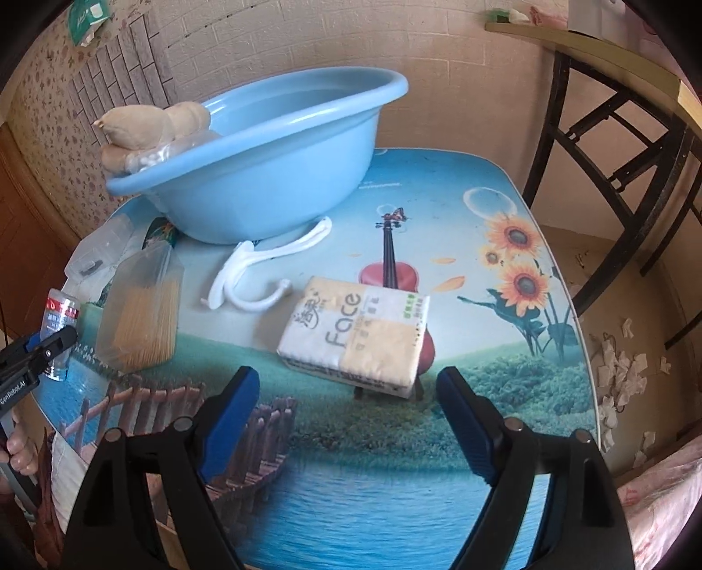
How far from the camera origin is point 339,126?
125mm

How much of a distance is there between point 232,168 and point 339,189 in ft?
0.267

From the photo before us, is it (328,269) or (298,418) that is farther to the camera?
(328,269)

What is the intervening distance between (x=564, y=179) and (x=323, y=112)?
93.2 centimetres

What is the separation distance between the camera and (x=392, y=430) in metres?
0.110

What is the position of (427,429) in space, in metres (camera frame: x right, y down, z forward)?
(0.036, 0.060, 0.107)

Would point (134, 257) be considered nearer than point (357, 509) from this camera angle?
No

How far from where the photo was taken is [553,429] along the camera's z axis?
0.093m

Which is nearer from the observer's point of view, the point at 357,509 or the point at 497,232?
the point at 357,509

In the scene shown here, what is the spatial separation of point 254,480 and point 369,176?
0.245 m

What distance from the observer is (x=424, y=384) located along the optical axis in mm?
120

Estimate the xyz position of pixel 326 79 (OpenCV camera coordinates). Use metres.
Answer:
(-0.023, -0.235, 0.221)

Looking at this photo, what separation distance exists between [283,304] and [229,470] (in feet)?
0.327

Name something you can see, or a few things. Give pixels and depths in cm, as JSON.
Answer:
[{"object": "white plastic hook", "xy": [231, 273], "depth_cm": 15.8}, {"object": "tissue pack", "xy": [358, 336], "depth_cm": 11.5}]

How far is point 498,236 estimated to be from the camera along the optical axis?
6.72 inches

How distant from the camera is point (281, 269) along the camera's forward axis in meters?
0.174

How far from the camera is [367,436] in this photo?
0.109 m

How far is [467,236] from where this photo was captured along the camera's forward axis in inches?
6.82
